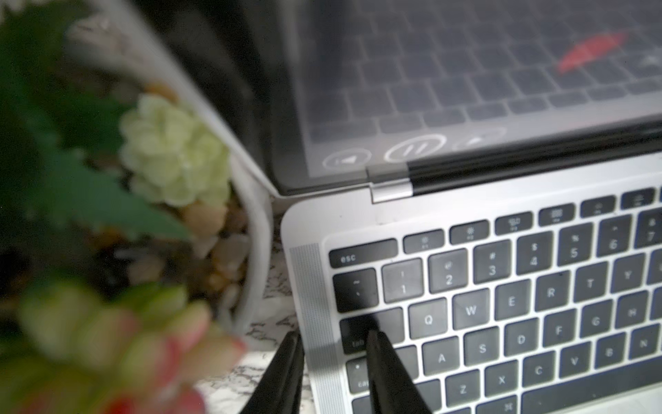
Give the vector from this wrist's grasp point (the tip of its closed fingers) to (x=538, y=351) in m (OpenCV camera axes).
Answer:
(0.093, 0.010, 0.010)

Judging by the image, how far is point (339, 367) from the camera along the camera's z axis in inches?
3.70

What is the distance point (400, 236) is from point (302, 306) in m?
0.044

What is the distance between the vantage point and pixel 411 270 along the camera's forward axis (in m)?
0.090

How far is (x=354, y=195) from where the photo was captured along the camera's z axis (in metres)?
0.081

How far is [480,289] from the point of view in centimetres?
9.6

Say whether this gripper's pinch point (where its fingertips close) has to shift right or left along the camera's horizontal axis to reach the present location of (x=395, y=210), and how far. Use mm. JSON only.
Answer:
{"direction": "right", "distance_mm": 22}

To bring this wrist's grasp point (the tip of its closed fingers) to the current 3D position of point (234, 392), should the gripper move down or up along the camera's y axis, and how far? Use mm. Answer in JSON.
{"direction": "down", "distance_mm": 21}

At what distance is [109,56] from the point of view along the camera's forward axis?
71 millimetres

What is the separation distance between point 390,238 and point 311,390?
0.067 meters

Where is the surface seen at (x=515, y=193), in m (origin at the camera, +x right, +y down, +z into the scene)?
(0.071, -0.006, 0.090)

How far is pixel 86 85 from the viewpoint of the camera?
2.77 inches

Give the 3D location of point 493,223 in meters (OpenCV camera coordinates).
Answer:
(0.063, 0.005, 0.091)

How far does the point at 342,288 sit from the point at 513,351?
0.085 metres

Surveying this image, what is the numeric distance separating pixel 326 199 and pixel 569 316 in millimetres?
122

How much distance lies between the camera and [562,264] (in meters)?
0.099

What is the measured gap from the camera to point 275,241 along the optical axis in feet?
0.278

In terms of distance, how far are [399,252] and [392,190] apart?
0.022 metres

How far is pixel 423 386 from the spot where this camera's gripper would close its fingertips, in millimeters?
44

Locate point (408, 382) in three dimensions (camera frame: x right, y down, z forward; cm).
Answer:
(2.2, 4.7, 6.9)

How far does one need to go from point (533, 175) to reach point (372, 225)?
66mm

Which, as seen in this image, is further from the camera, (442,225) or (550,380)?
(550,380)

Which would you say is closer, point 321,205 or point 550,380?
point 321,205

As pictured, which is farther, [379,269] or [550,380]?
[550,380]

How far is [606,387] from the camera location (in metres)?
0.115
